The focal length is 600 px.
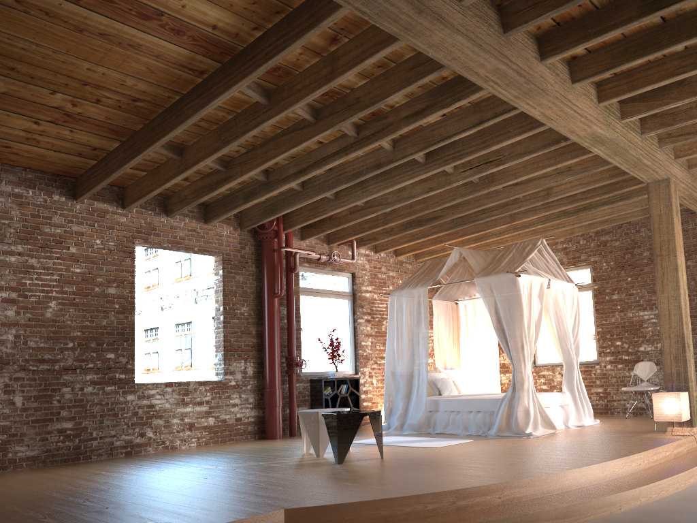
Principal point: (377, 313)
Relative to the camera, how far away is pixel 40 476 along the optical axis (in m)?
5.92

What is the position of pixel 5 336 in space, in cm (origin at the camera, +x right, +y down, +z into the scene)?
(-406, 25, 654)

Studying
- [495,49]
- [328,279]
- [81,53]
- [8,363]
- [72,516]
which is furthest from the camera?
[328,279]

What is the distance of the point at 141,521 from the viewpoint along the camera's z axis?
3.71m

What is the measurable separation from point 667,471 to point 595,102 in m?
3.58

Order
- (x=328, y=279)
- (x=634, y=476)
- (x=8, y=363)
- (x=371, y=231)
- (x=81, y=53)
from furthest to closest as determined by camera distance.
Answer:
(x=328, y=279)
(x=371, y=231)
(x=8, y=363)
(x=634, y=476)
(x=81, y=53)

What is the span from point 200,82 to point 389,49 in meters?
1.82

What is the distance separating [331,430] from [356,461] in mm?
403

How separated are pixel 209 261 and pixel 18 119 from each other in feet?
76.6

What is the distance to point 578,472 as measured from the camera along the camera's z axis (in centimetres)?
499

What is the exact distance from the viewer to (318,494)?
4.34 meters

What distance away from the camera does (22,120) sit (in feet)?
19.0

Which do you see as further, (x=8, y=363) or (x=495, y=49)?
(x=8, y=363)

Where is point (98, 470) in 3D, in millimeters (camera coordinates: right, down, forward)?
(-2880, 1616, 6190)

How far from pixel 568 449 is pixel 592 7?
408 centimetres

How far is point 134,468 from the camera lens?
6.23 m

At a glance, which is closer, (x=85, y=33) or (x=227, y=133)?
(x=85, y=33)

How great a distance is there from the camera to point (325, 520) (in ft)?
13.0

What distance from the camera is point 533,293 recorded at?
8.02 meters

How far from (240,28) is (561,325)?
592 cm

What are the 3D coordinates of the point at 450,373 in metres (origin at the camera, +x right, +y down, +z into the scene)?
(1.21, 1.00, 10.00)

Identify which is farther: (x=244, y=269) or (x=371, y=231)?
(x=371, y=231)

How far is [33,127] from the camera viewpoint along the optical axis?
5939 millimetres
